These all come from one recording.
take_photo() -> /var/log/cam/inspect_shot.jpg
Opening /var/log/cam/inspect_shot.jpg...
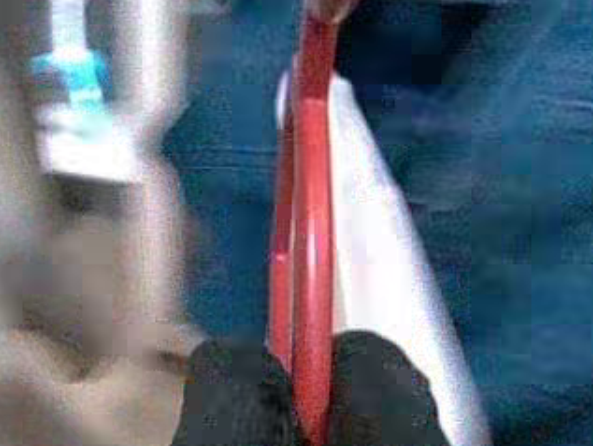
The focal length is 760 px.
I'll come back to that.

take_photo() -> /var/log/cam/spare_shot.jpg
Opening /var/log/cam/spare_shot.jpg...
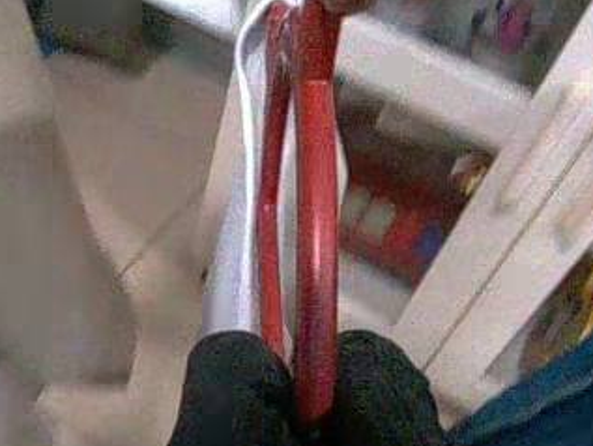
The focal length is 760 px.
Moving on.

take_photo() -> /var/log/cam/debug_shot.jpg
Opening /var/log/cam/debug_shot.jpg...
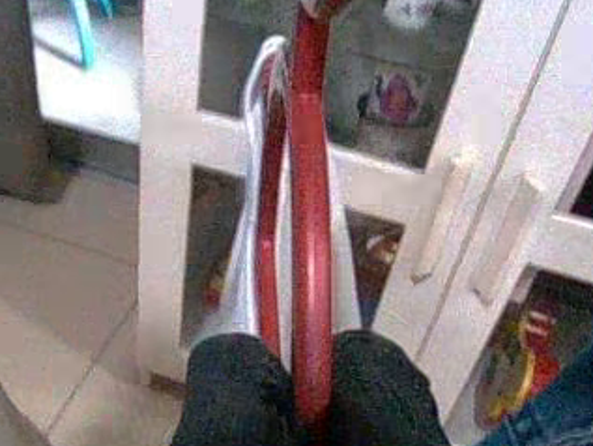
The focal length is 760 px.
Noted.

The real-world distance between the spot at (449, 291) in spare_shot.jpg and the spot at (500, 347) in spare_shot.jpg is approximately 86mm.
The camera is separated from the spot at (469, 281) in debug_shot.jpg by 771mm.
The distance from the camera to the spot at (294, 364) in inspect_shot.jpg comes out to 81mm.
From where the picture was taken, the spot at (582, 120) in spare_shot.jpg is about 686mm away.
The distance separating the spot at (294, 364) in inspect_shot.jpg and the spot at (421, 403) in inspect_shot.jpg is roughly 14mm.
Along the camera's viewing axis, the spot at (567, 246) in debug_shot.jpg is 745mm out.
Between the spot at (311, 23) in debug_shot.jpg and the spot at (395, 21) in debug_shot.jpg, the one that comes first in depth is the spot at (311, 23) in debug_shot.jpg.
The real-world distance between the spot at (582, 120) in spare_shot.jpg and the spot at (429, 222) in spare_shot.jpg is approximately 232mm.
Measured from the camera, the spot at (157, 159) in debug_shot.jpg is 789mm away.
